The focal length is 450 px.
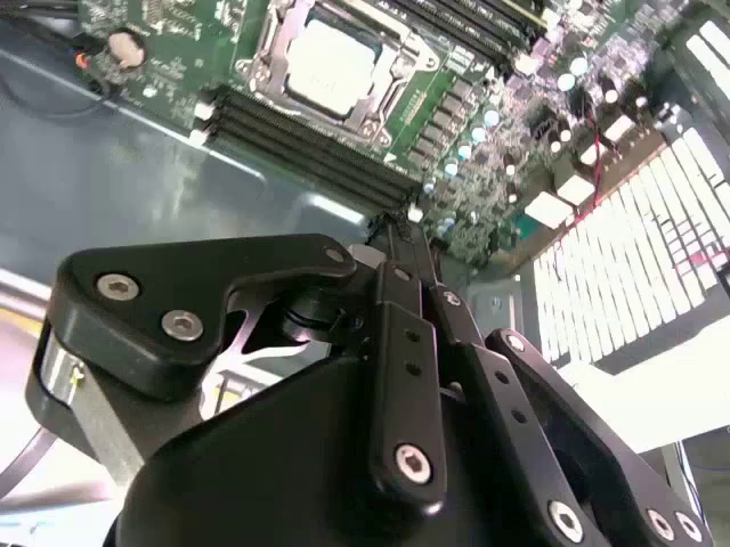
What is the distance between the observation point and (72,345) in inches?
2.80

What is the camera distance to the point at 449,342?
4.18 inches

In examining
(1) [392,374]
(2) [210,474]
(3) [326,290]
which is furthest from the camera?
(3) [326,290]

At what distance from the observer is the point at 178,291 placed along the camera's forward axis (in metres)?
0.079

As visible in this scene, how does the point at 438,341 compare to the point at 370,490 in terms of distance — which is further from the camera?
the point at 438,341

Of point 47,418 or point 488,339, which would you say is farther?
point 488,339

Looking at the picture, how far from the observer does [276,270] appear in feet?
0.318

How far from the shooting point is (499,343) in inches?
4.62

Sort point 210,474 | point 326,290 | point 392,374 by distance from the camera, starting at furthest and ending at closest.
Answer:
point 326,290
point 392,374
point 210,474

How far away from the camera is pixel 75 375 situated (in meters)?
0.073

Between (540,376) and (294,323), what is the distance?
0.060 m

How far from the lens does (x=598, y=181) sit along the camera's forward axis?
18.7cm

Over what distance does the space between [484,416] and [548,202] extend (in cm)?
13.8

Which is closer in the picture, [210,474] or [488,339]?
[210,474]

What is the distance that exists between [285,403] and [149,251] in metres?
0.038

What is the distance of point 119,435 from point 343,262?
6.2 centimetres

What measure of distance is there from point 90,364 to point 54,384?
1.2 centimetres

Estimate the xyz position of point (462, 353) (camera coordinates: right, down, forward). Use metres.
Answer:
(0.022, 0.019, 0.100)

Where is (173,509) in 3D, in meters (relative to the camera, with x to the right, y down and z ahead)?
(-0.022, 0.028, 0.051)

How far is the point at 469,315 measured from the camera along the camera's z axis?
0.122 m

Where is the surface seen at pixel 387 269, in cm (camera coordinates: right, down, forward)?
(0.6, 0.0, 11.9)

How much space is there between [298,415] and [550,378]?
66 mm

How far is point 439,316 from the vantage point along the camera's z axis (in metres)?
0.116
